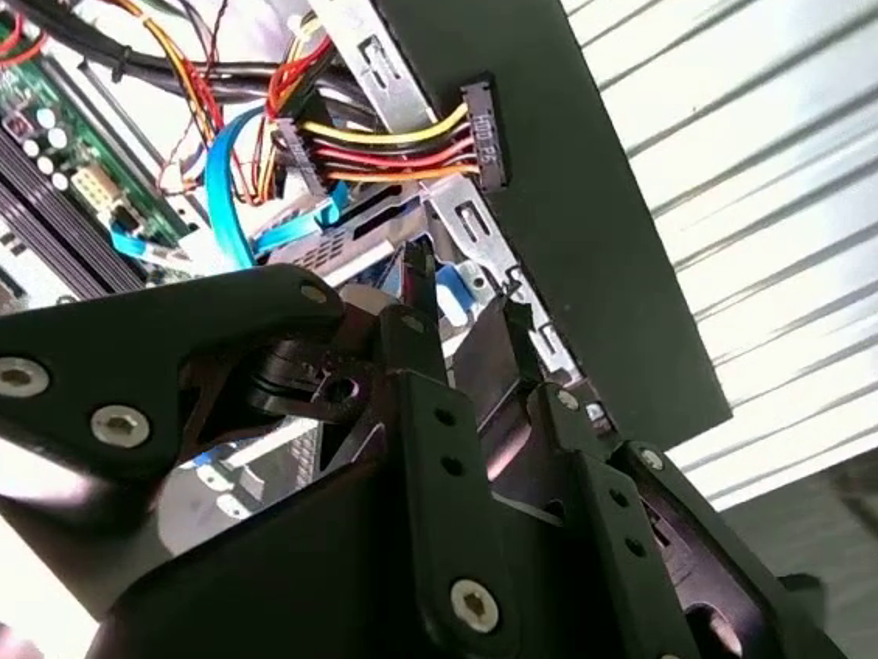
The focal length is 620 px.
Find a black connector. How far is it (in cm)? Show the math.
Location: (477, 95)
Edge pixels: (476, 81), (494, 190)
Apparent size = sqrt((494 - 476)^2 + (190 - 81)^2) = 110 px
Actual size ≈ 2.4 cm
Distance = focal length * actual size / apparent size = 620 * 2.4 / 110 = 13.5 cm
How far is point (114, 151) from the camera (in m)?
0.306
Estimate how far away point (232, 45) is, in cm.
29.0
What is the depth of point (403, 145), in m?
0.148
